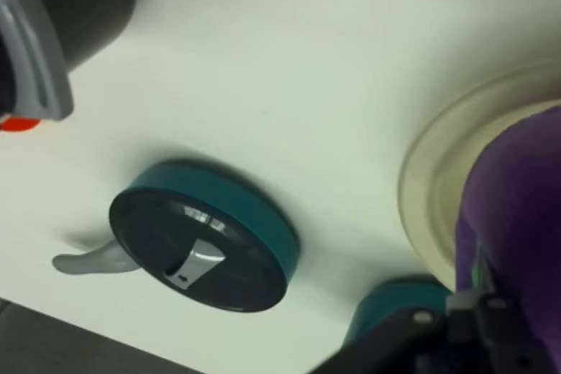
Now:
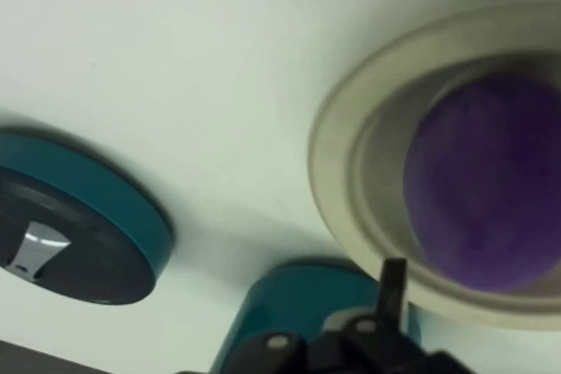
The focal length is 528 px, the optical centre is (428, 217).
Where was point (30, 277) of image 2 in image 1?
[185, 286]
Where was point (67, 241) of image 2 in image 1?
[223, 256]
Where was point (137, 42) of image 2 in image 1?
[306, 95]
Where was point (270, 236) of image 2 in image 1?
[385, 255]
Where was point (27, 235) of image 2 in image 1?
[192, 251]
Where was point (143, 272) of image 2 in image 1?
[278, 284]
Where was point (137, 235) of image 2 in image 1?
[277, 252]
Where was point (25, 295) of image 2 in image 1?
[151, 301]
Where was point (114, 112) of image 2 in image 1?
[272, 149]
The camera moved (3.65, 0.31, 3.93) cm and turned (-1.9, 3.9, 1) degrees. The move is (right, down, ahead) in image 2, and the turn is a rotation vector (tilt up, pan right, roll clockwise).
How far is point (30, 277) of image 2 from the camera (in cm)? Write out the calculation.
In image 1: (185, 286)
Lens distortion: small
Corrected for the turn = (185, 286) rotated by (1.9, -3.9, -1) degrees = (142, 275)
Parallax in x = 142 - 30 = 112 px
Pixels from centre = 142 - 428 = -286 px
Depth = (focal length * move right - pixels from centre * move ahead) / parallax = (528 * 3.65 - (-286) * 3.93) / 112 = (1927.2 - (-1123.98)) / 112 = 3051.18 / 112 = 27.2 cm
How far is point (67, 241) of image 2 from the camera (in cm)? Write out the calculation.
In image 1: (223, 256)
Lens distortion: small
Corrected for the turn = (223, 256) rotated by (1.9, -3.9, -1) degrees = (182, 243)
Parallax in x = 182 - 67 = 115 px
Pixels from centre = 182 - 428 = -246 px
Depth = (focal length * move right - pixels from centre * move ahead) / parallax = (528 * 3.65 - (-246) * 3.93) / 115 = (1927.2 - (-966.78)) / 115 = 2893.98 / 115 = 25.2 cm
